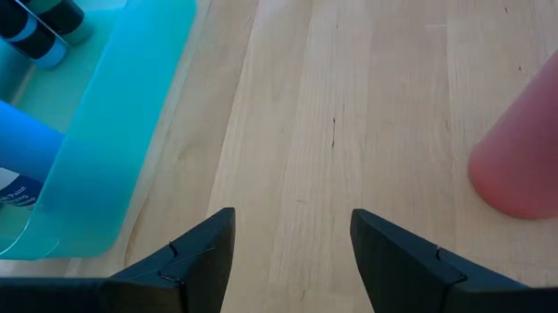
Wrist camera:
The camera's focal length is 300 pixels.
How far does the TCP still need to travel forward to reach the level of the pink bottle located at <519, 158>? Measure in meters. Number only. 0.018
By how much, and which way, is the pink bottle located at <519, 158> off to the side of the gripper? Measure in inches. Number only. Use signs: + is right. 3.7
